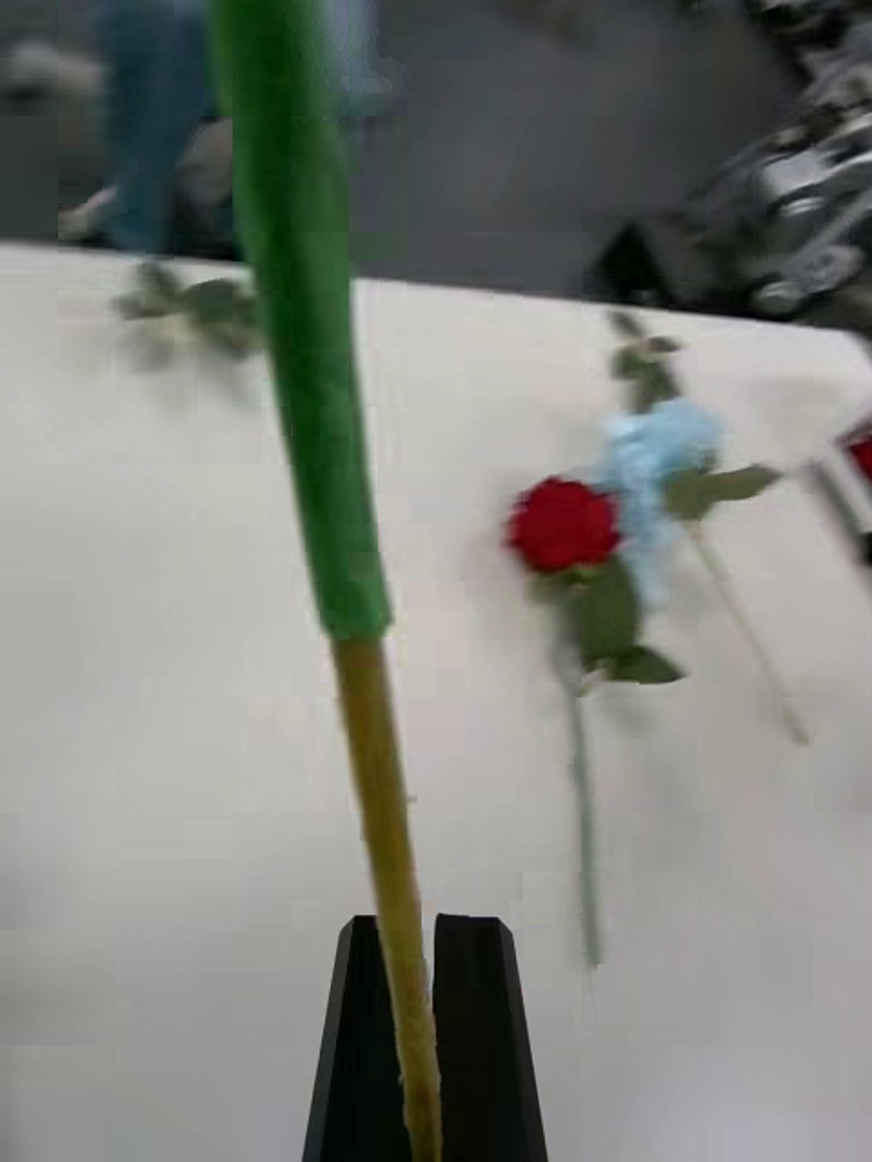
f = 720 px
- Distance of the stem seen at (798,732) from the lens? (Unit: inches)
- 23.8 inches
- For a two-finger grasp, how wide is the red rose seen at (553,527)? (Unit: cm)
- 7.3 centimetres
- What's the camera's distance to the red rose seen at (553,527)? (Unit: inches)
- 18.5 inches
